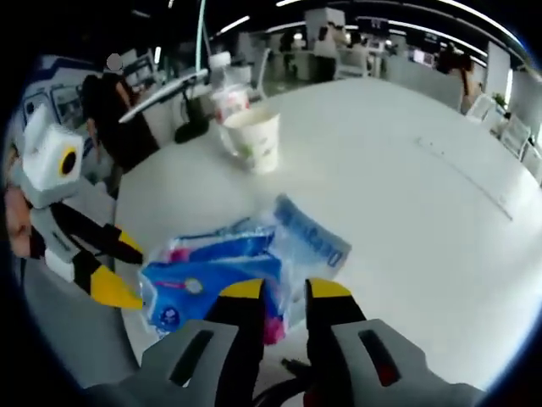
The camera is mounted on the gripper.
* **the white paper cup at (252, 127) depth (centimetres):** 19.8
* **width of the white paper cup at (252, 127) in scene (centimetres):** 6.3
